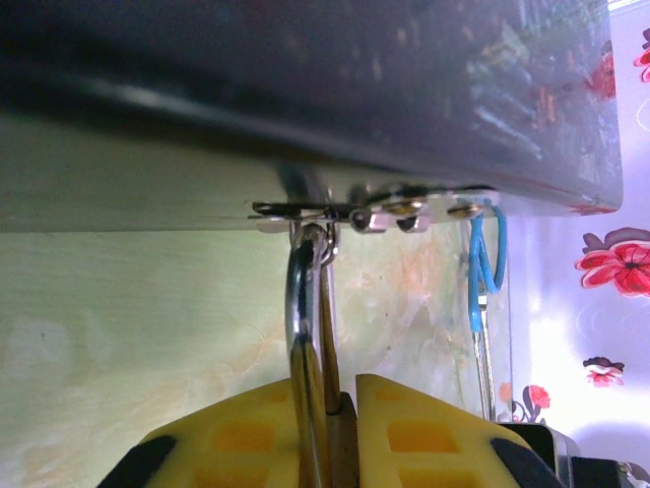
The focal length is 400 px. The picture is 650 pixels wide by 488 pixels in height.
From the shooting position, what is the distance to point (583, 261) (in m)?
0.528

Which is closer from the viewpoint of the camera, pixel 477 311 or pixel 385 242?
pixel 385 242

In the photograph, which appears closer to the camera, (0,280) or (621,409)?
(0,280)

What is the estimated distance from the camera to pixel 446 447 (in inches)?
2.58

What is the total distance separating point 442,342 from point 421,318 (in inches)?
1.77

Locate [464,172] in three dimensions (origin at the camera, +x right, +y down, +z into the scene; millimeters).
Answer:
(18, -9, 51)

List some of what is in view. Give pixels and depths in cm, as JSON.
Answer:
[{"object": "tin", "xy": [305, 82], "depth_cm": 3.4}]

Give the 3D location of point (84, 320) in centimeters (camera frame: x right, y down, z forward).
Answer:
(-6.1, 1.9, 10.0)

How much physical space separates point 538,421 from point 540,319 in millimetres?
136

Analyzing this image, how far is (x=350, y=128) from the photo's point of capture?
0.123 feet

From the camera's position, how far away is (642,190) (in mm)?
502

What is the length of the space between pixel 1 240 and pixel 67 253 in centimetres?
1.4

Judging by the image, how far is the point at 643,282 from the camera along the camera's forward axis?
0.489m

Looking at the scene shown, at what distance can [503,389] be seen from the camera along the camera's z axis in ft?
1.514

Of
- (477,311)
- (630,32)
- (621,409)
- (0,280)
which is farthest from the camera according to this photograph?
(630,32)

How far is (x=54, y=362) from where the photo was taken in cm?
9.4

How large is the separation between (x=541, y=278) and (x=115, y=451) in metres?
0.576

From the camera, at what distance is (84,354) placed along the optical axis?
9.9cm
